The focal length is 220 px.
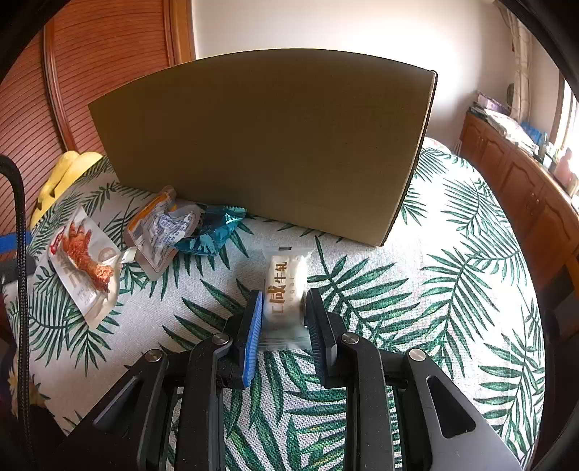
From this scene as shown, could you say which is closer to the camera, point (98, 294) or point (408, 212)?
point (98, 294)

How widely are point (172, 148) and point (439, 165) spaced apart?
32.1cm

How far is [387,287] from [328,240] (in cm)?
5.5

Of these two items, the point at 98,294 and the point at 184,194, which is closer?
the point at 98,294

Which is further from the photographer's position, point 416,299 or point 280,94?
point 416,299

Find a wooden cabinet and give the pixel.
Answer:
(525, 188)

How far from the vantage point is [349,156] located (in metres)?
0.109

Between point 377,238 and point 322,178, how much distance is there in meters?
0.058

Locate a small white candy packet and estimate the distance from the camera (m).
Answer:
[286,290], 0.114 m

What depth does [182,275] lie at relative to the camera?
0.141 meters

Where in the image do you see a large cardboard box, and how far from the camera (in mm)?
[261,145], 123 mm

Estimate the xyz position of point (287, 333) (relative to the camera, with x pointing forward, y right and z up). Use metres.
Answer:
(0.106, 0.002, -0.047)

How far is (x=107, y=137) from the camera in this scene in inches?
6.44

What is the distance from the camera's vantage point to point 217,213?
0.157 meters

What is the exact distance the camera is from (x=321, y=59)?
0.074m

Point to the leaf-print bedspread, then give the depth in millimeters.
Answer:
(452, 290), 124 millimeters

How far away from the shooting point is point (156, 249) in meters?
0.146

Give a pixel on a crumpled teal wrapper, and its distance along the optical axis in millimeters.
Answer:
[214, 232], 139 millimeters

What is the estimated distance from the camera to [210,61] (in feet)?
0.285

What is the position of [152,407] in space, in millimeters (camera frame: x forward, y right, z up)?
(42, -37, -47)

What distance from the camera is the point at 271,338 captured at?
0.348 ft

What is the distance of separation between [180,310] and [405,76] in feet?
0.568
